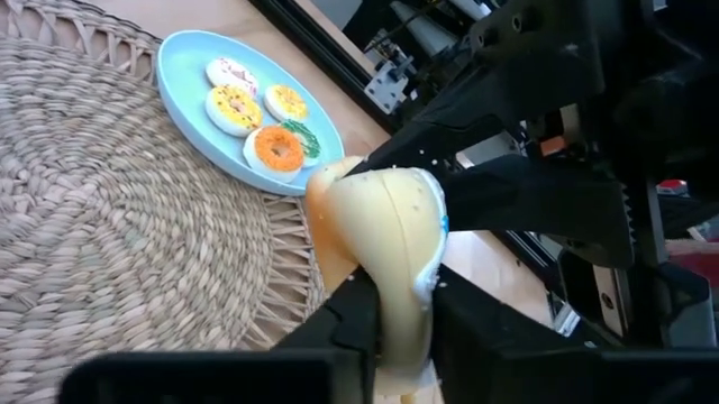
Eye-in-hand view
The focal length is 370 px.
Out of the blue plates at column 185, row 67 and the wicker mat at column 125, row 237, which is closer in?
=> the wicker mat
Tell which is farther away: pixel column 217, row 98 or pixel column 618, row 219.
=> pixel column 217, row 98
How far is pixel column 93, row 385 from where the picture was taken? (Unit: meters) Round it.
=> 0.04 meters
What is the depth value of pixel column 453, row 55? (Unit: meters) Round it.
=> 0.47 meters
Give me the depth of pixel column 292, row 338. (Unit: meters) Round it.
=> 0.06 meters
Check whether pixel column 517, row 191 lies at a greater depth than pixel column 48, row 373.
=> no
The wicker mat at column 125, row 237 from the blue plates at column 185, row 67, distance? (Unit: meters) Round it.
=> 0.16 meters
